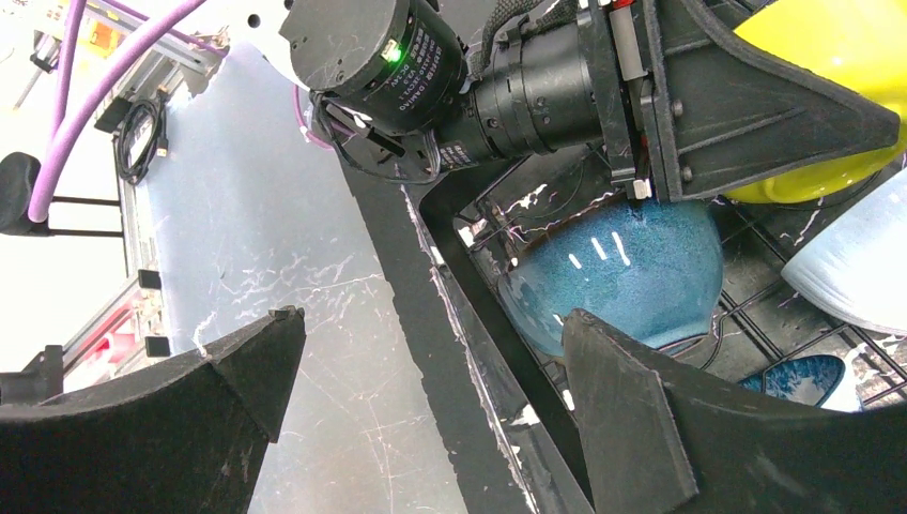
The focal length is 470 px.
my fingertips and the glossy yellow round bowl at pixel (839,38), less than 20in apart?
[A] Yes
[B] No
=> A
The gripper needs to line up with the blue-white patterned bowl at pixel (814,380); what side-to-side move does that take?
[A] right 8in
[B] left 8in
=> A
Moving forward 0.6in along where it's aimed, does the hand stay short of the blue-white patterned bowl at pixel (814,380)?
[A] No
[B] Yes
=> B
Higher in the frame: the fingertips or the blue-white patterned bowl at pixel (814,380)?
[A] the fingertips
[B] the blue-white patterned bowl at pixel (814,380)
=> A
